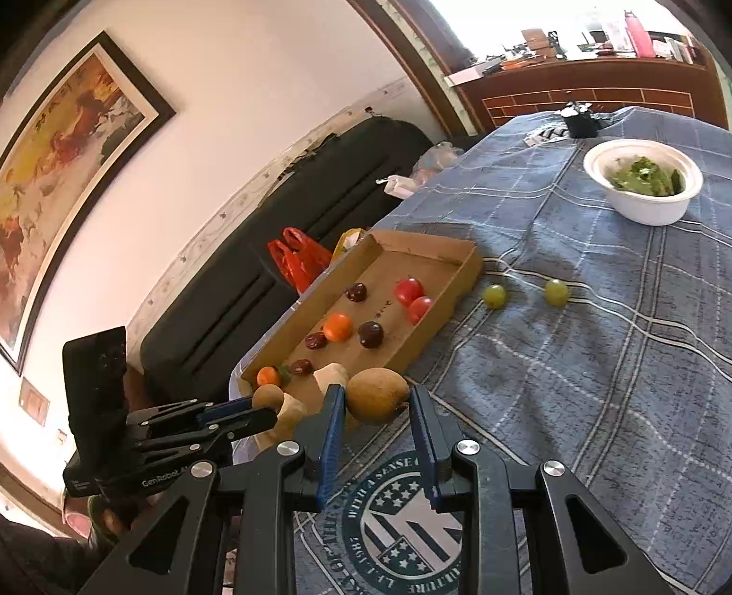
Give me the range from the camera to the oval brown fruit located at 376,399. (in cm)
11.1
